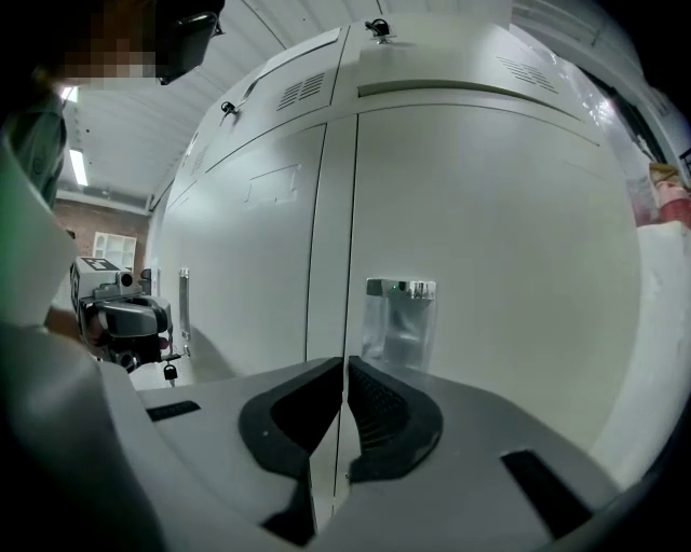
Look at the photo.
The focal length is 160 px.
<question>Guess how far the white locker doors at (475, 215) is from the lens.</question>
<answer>7.4 centimeters</answer>
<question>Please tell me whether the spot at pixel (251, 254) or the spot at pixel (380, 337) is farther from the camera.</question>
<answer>the spot at pixel (251, 254)</answer>
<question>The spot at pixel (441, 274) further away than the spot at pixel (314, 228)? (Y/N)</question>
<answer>N</answer>
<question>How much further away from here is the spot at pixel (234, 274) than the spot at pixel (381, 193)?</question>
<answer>4.3 centimeters</answer>
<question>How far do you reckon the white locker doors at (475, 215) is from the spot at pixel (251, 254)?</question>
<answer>16.6 centimeters</answer>
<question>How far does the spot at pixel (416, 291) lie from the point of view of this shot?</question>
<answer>8.5 centimeters</answer>
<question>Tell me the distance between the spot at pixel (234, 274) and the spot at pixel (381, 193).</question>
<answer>14.4 centimeters</answer>
